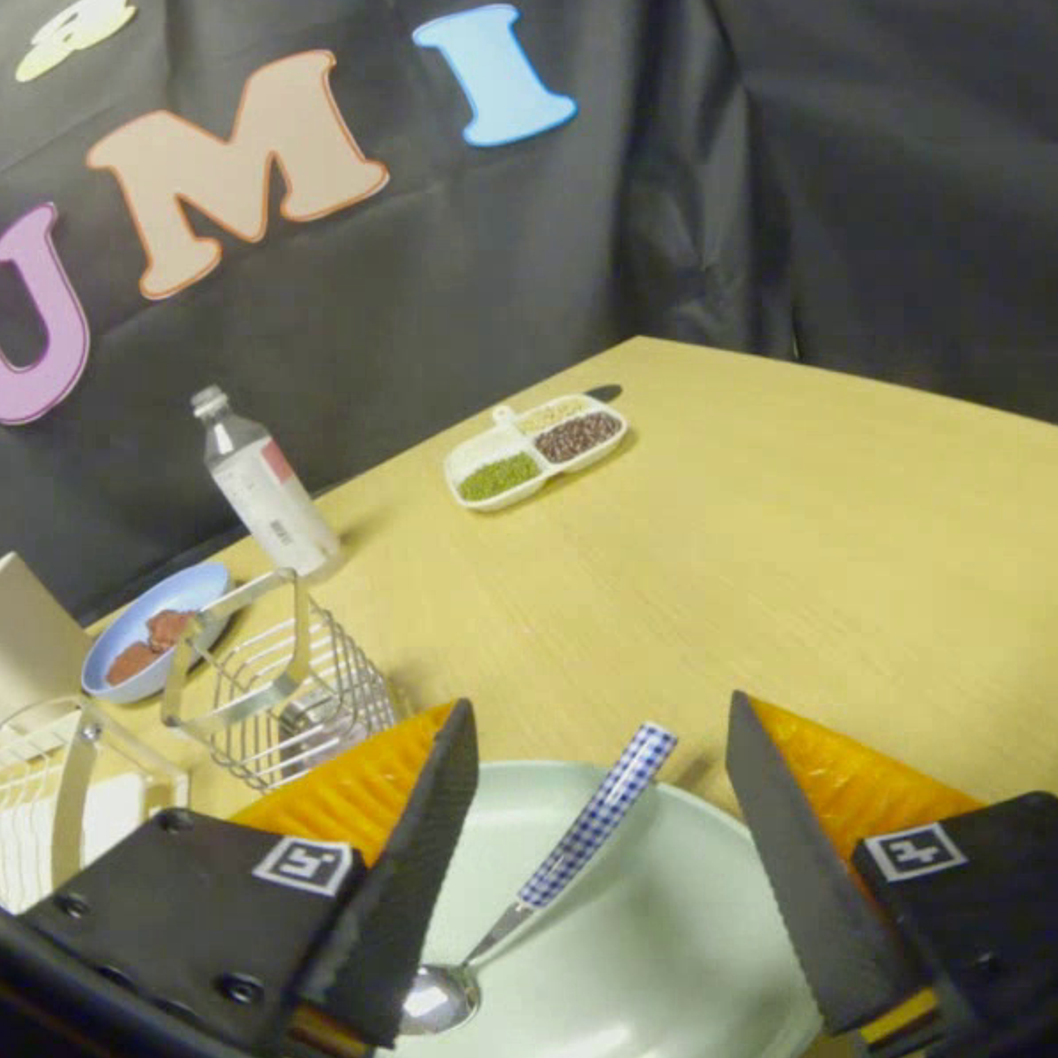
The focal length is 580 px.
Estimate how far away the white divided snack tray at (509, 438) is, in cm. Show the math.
Physical span ≈ 17.6 cm
Edge pixels: (447, 486), (606, 404)
Span in pixels = √((606 - 447)² + (486 - 404)²) = 179 px
Distance from the camera = focal length · physical span / span in pixels = 580 · 17.6 / 179 = 57.0 cm
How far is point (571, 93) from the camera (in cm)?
70.6
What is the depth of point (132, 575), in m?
0.694
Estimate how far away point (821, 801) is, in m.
0.088
